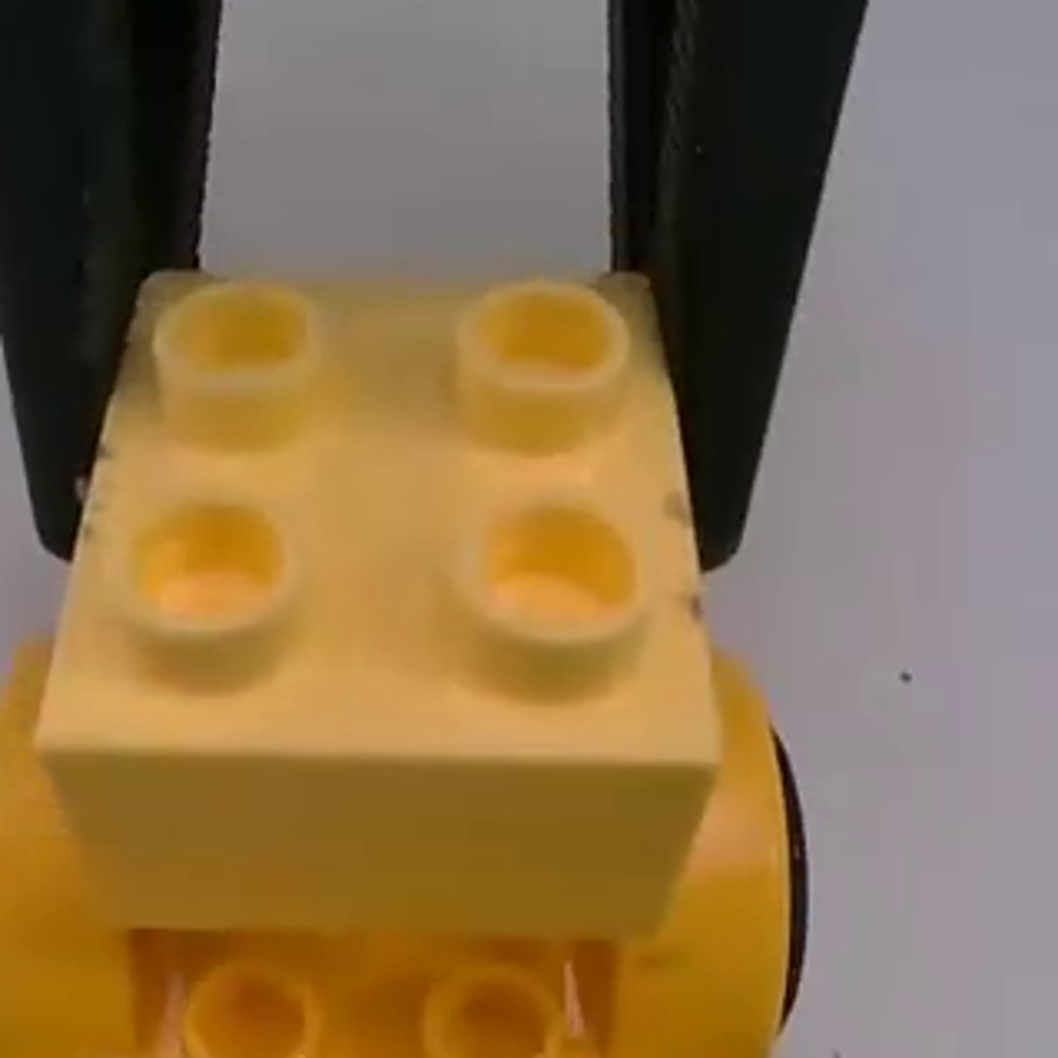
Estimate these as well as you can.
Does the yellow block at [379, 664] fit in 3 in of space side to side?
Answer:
yep
